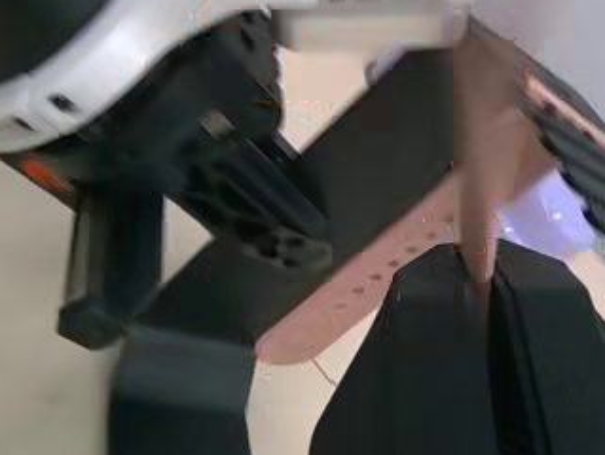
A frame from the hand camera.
The 3D distance between point <304, 188> and point <526, 258> comes to 12cm.
Ranking point <556, 425> and point <304, 188> by depth, the farther comes out as point <304, 188>.
Weighing point <357, 107> against point <222, 61> for camera distance, the nearer is point <222, 61>.
